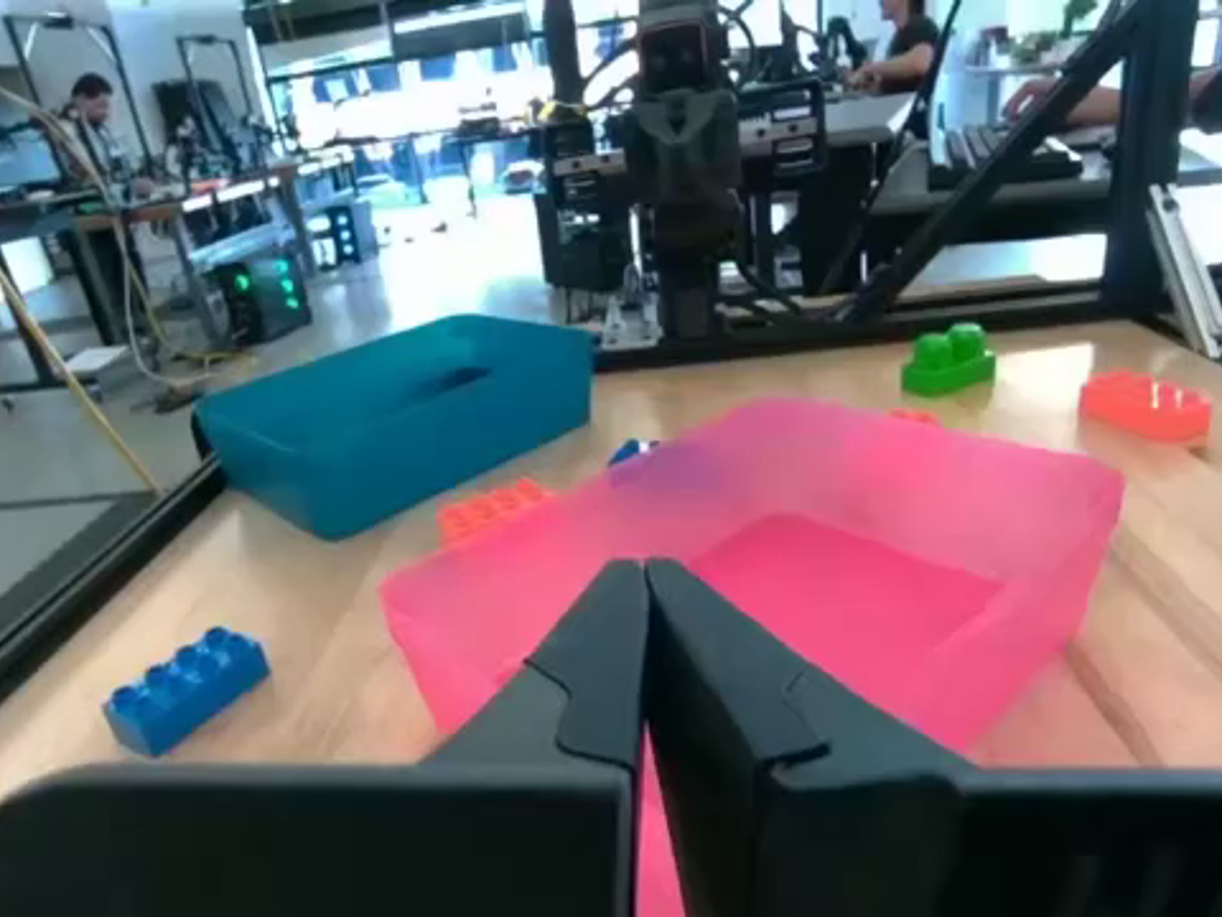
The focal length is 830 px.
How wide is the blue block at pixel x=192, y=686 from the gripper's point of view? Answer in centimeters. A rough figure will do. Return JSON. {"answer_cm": 3}
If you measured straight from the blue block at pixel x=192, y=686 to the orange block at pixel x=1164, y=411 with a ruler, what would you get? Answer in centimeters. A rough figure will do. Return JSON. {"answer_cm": 54}
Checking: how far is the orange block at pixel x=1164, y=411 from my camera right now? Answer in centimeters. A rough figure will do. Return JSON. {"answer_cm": 48}
